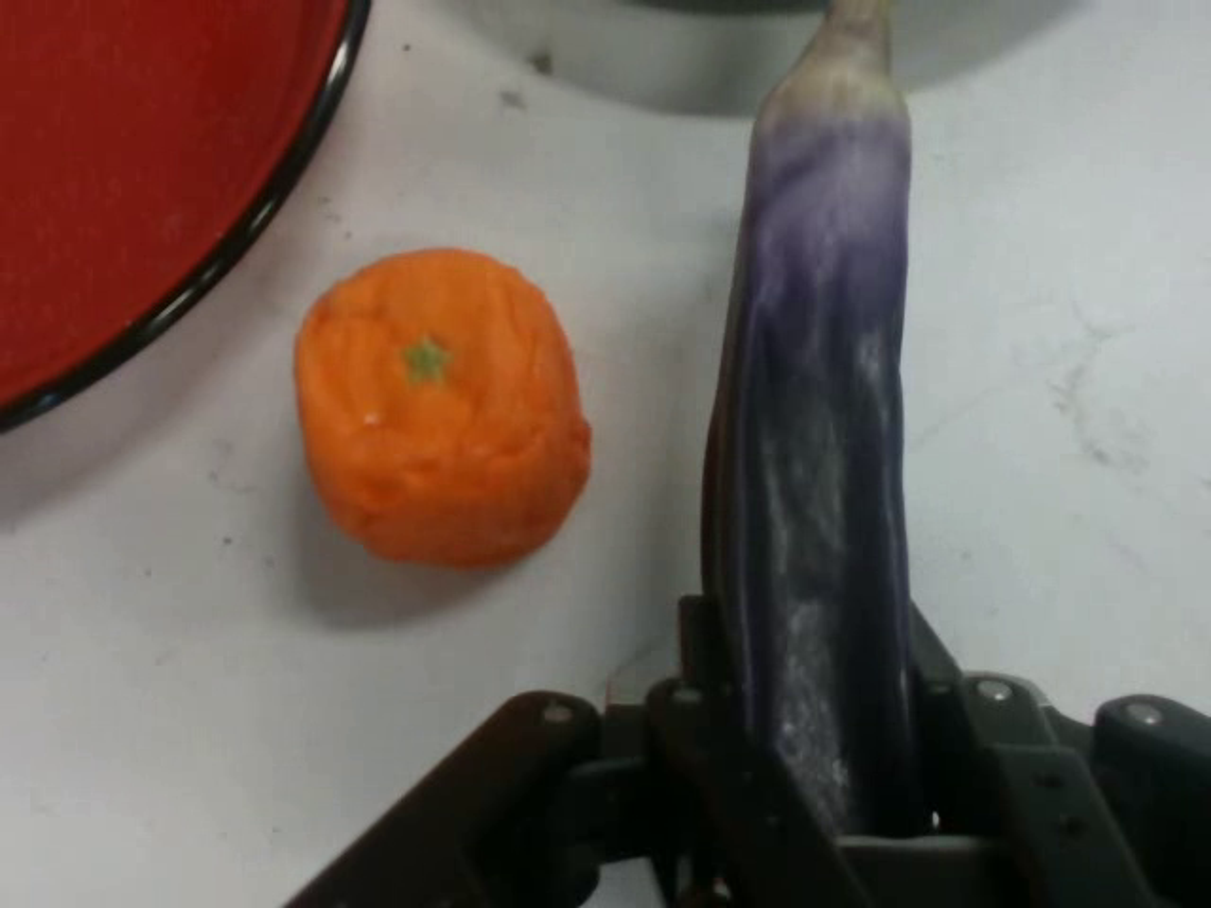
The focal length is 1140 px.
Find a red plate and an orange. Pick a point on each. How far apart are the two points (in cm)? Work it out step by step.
Red plate: pixel (133, 173), depth ≈ 28.1 cm
Orange: pixel (438, 405), depth ≈ 20.4 cm
Offset in the image plane ≈ 10.4 cm
Depth offset = 28.1 - 20.4 = 7.7 cm
Total distance = √(offset in the image plane² + depth offset²) = √(10.4² + 7.7²) = 12.9 cm
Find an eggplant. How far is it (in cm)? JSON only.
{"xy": [820, 492], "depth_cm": 16.4}
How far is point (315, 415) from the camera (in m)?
0.205
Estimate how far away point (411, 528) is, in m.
0.214
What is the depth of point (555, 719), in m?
0.134
